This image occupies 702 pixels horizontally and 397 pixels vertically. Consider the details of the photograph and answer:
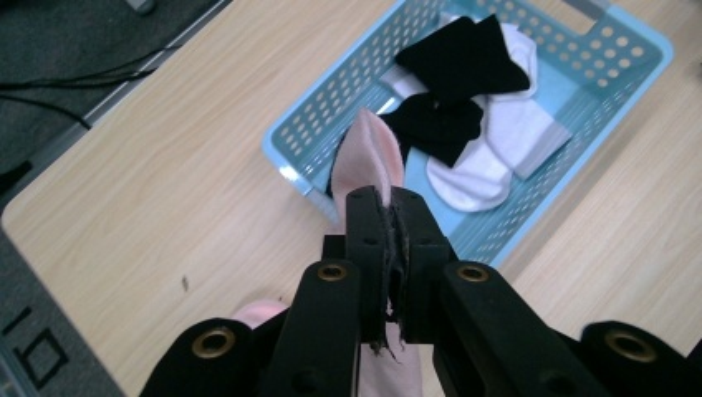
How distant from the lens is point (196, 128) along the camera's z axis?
1.335ft

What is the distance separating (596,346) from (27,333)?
1.395 m

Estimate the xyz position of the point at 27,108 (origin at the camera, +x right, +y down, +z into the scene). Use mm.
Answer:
(-1086, -304, 1197)

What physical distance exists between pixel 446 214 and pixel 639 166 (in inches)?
7.96

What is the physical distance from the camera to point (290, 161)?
36.4 centimetres

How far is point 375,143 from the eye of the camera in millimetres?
140

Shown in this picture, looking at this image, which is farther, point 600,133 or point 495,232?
point 495,232

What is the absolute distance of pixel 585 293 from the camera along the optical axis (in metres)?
0.339

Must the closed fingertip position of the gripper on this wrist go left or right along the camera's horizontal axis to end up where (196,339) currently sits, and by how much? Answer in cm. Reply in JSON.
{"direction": "left", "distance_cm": 3.5}

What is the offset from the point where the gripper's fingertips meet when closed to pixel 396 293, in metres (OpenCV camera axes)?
(0.001, 0.016, -0.027)

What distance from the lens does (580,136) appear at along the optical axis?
32.7 cm

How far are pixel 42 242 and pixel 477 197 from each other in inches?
18.40

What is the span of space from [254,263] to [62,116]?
1233mm

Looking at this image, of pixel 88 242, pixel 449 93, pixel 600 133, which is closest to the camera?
pixel 600 133

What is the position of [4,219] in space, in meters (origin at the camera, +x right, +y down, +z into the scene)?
(-0.389, 0.023, 0.401)

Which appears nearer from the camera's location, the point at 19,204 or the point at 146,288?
the point at 146,288

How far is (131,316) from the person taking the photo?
366 millimetres

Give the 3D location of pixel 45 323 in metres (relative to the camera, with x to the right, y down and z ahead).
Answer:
(-0.866, 0.354, 1.011)

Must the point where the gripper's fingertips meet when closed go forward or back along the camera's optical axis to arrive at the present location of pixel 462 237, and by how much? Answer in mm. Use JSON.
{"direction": "forward", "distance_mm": 239}

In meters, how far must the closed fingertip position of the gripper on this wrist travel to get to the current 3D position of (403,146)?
0.262

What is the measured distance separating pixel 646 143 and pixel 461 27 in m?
0.224

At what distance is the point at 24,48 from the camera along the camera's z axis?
124.9cm

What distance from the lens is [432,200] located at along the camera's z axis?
1.182ft

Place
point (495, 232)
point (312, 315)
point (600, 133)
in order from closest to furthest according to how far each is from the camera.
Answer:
point (312, 315)
point (600, 133)
point (495, 232)

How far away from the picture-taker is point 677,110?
0.368 m

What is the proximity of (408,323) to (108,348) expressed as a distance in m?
0.400

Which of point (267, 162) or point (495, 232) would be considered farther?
point (267, 162)
